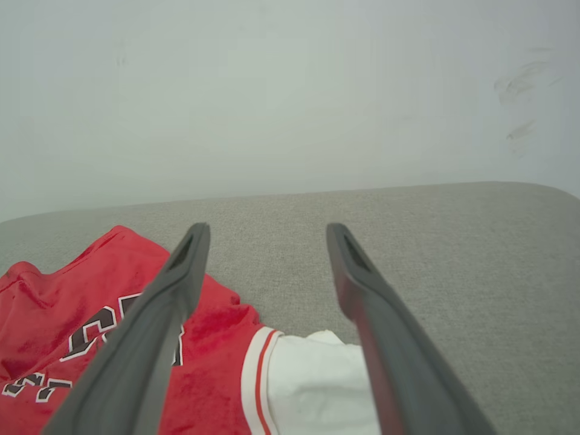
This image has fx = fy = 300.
* **3D distance between the surface at <352, 49> and the garment at <36, 326> (meters):** 0.613
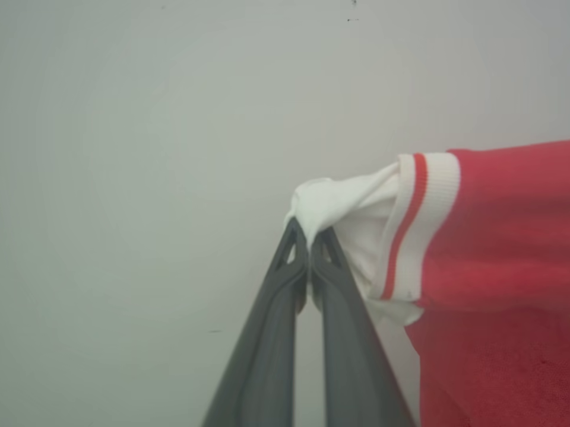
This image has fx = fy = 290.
* **3D distance between the pale wall at <119, 147> and the surface at <38, 169> (meters):** 0.094
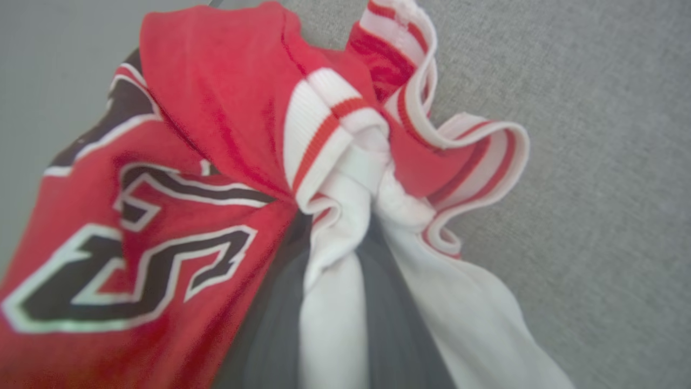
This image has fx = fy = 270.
* **3D distance between the surface at <621, 34> and the surface at <549, 213> (meters):** 0.074
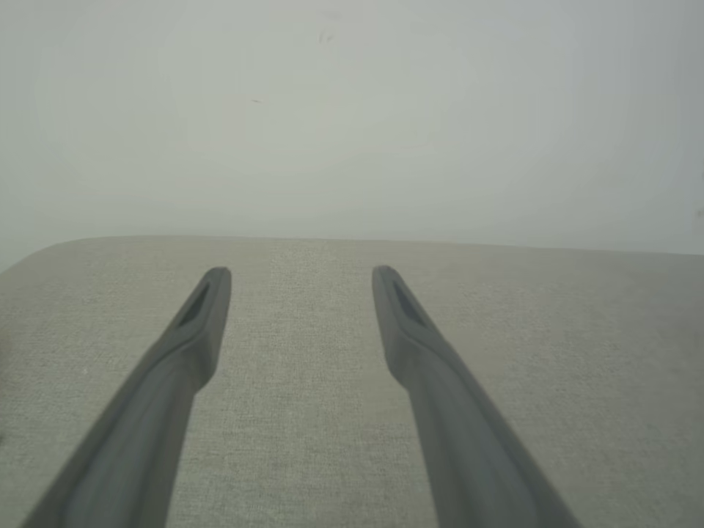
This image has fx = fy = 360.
* **3D distance between the surface at <675, 365> and the surface at <518, 139> (meters):** 0.425
